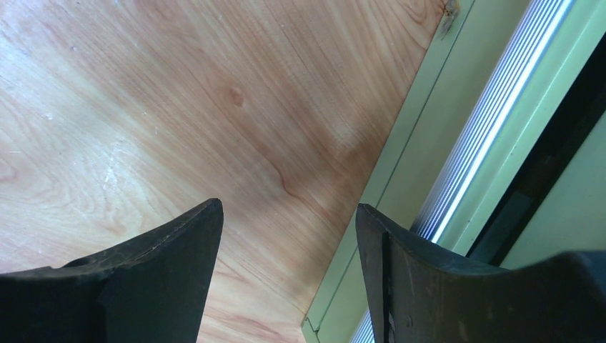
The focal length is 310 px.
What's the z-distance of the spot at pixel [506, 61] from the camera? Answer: It's 4.2 inches away.
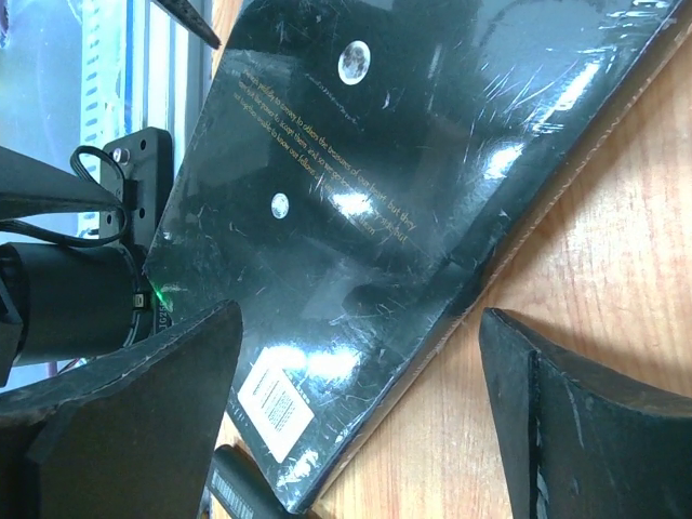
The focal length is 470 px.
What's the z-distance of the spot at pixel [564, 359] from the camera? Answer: It's 3.6 inches away.
